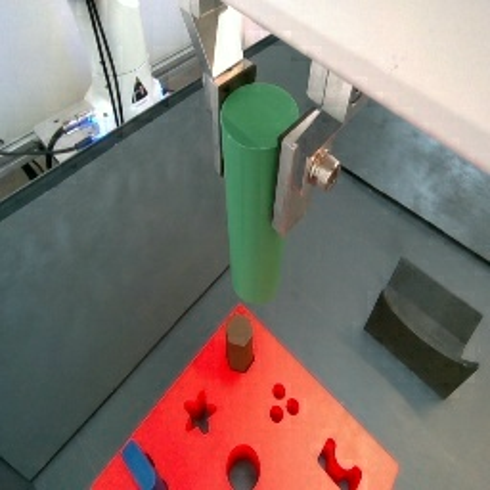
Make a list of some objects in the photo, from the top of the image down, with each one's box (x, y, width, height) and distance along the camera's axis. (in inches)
1. black curved block: [366, 258, 116, 140]; 17.7 in
2. red shape sorting board: [92, 304, 306, 186]; 13.9 in
3. brown hexagonal peg: [226, 314, 29, 59]; 13.1 in

